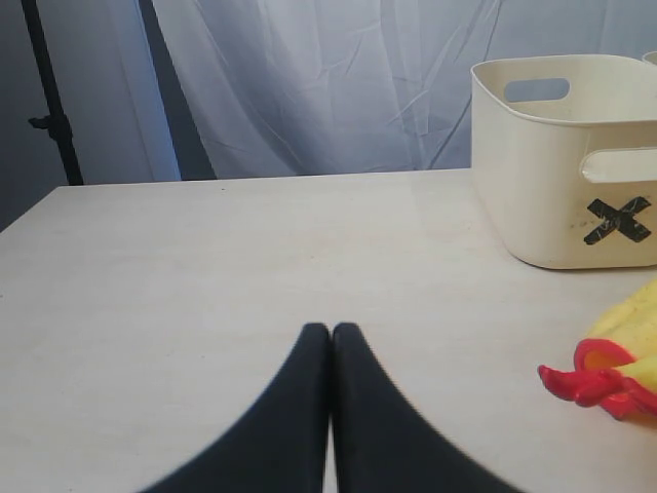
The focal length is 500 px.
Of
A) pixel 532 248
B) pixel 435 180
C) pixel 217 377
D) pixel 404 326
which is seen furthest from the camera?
pixel 435 180

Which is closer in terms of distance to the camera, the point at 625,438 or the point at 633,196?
the point at 625,438

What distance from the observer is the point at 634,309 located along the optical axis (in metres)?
0.342

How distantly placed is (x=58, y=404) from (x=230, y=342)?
12.7 cm

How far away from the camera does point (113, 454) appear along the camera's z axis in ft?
1.073

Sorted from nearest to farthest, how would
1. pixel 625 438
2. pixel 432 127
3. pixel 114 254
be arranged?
pixel 625 438 → pixel 114 254 → pixel 432 127

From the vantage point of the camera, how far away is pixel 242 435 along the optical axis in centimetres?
7.1

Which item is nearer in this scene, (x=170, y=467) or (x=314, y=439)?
(x=314, y=439)

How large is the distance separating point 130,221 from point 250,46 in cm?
37.3

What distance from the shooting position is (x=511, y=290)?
1.463 feet

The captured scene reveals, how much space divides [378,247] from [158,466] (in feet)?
0.942

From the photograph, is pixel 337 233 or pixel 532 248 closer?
pixel 532 248

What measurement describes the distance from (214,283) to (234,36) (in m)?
0.500

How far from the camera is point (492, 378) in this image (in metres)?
0.361

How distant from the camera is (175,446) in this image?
32.9 centimetres

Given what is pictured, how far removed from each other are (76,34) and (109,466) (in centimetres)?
85.2

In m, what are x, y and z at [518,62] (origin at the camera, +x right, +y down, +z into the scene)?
(0.222, -0.187, 0.591)

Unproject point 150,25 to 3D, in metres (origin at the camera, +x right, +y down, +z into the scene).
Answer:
(-0.311, -0.348, 0.896)

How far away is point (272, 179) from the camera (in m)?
0.691

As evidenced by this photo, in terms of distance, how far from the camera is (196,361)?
0.395 m

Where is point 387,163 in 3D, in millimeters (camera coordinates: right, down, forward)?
(101, -101, 853)

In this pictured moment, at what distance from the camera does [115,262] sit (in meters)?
0.530

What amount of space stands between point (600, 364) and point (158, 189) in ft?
1.823
